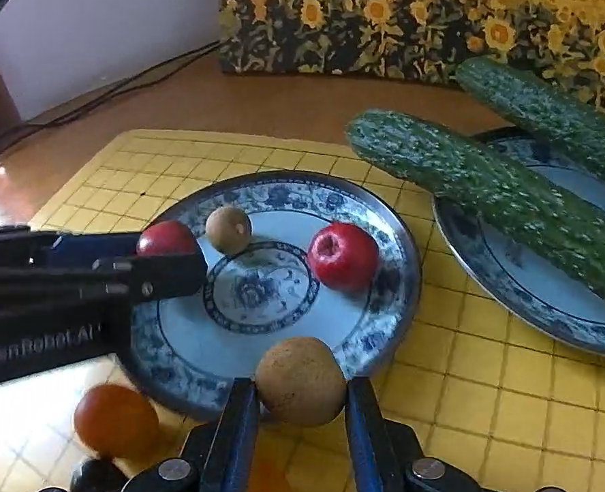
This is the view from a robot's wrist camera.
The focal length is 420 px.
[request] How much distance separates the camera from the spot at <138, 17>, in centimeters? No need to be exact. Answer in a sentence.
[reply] The spot at <138, 17> sits 44 cm from the camera.
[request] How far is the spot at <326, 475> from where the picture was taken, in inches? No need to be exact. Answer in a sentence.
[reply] From the lens, the spot at <326, 475> is about 5 in away.
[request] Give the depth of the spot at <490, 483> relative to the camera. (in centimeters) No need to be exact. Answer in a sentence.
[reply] The range from the camera to the spot at <490, 483> is 13 cm.
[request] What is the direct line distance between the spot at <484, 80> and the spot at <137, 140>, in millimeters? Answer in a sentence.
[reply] The real-world distance between the spot at <484, 80> and the spot at <137, 140> is approximately 275 mm.
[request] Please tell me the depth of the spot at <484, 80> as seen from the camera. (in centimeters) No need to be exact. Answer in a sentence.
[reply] The camera is separated from the spot at <484, 80> by 24 cm.
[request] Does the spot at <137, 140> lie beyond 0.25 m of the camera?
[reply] Yes
